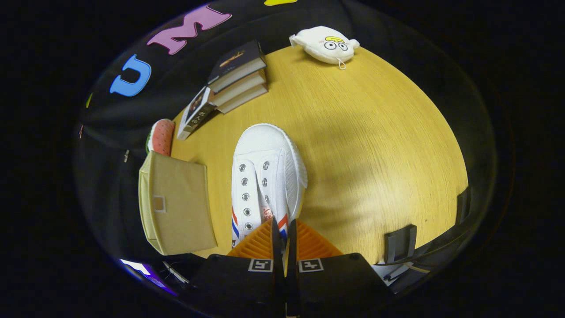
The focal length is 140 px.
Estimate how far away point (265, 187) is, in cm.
14.4
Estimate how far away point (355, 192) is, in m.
0.213
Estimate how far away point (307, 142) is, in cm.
26.8
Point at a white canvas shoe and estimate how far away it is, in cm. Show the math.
Position in the image: (269, 177)
Edges: (231, 185), (306, 185)
Apparent span = 306 − 231 = 75 px
Real span ≈ 8.3 cm
Depth = focal length × real span / apparent span = 140 × 8.3 / 75 = 15.5 cm
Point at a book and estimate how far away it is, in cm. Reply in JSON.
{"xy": [242, 61], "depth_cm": 26.1}
